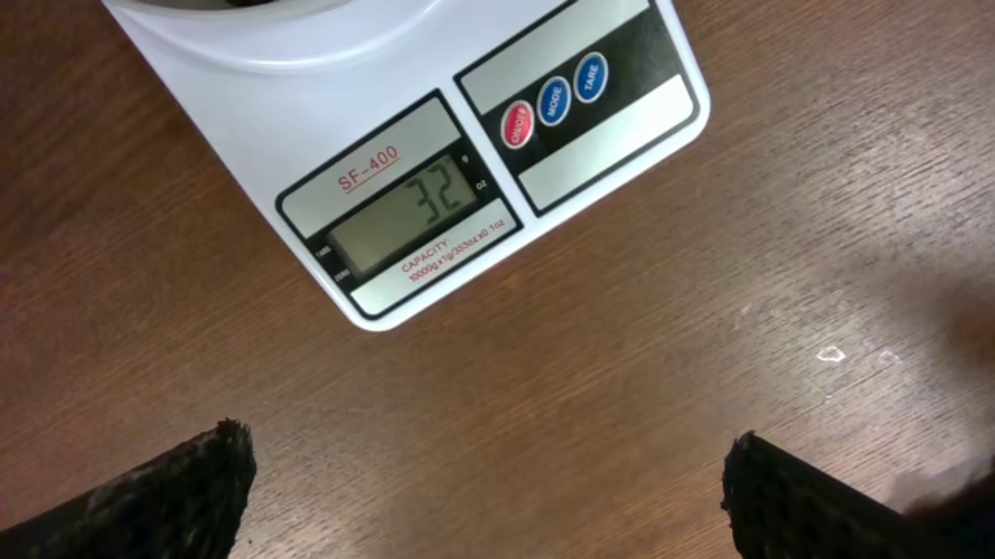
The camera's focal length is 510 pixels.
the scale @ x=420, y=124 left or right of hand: Left
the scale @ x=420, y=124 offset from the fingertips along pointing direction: 10.3 centimetres
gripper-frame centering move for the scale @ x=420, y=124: Left: 2.5 centimetres, up: 4.5 centimetres
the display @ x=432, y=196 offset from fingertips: Left: 2.2 centimetres, up: 2.1 centimetres, forward: 10.1 centimetres
